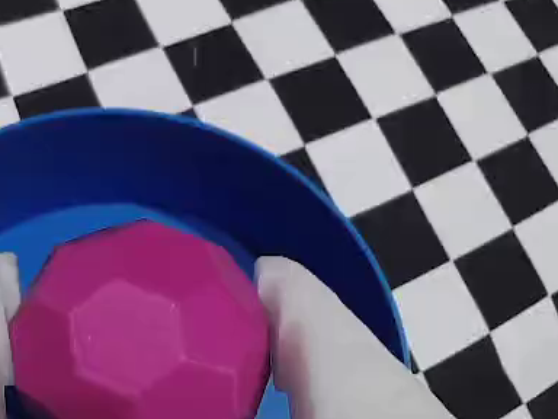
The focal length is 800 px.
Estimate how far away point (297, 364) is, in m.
0.093
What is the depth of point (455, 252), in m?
0.175
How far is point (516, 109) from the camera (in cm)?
19.4
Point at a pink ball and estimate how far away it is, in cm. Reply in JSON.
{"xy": [141, 326], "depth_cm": 9.7}
